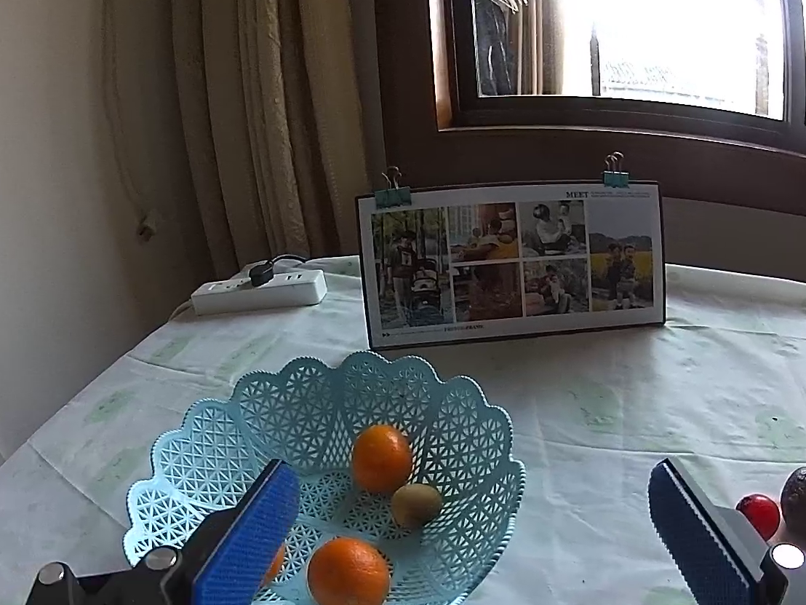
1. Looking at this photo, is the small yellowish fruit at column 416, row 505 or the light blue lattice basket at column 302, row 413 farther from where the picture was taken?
The light blue lattice basket.
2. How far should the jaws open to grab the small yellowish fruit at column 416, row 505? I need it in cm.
2.7 centimeters.
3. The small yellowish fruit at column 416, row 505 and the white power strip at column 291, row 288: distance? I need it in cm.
37.0 centimeters.
